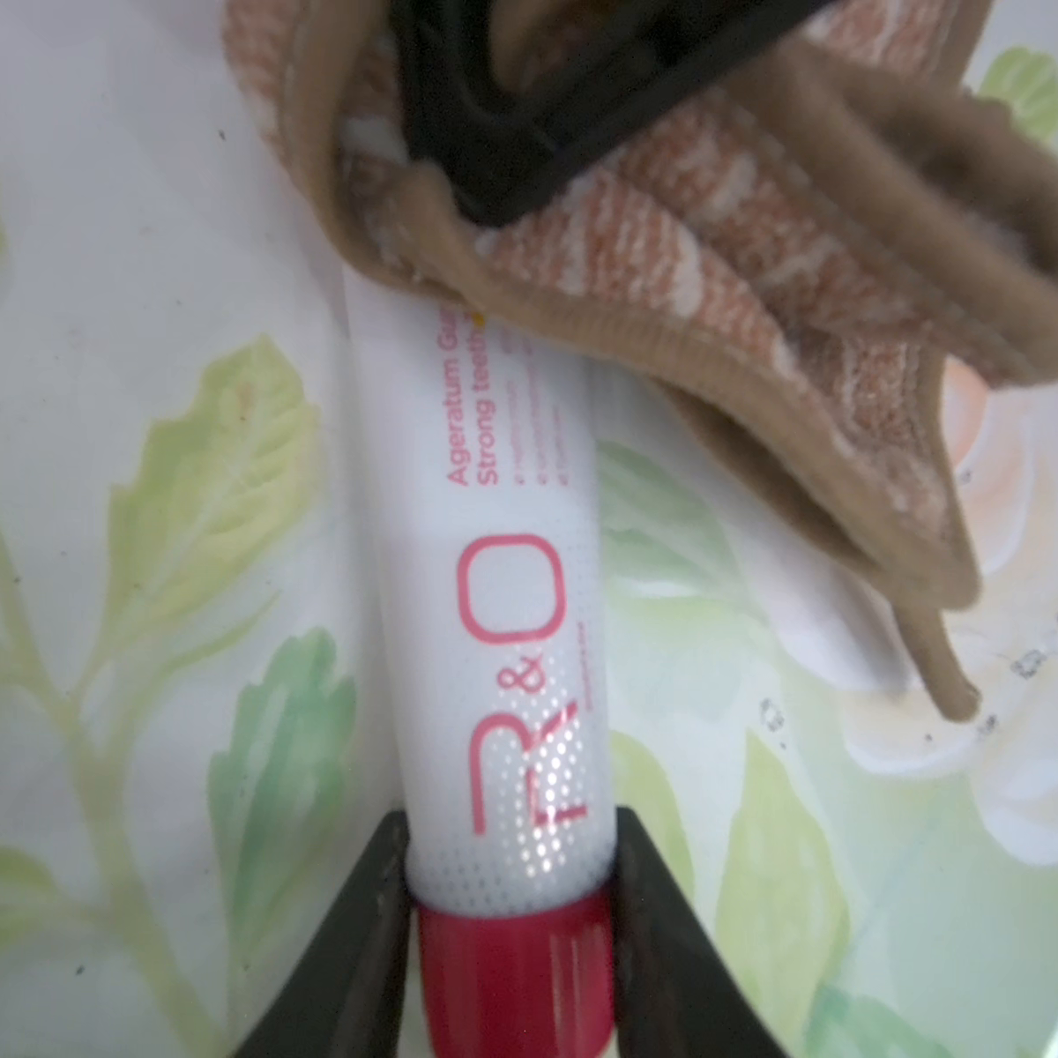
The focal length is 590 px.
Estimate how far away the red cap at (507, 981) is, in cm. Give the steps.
Physical size: about 2.6 cm
Edges: (424, 989), (613, 972)
Apparent size = sqrt((613 - 424)^2 + (989 - 972)^2) = 190 px
Depth = focal length * physical size / apparent size = 590 * 2.6 / 190 = 8.1 cm
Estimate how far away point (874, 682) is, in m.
0.116
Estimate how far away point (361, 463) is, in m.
0.102
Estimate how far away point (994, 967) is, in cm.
11.4
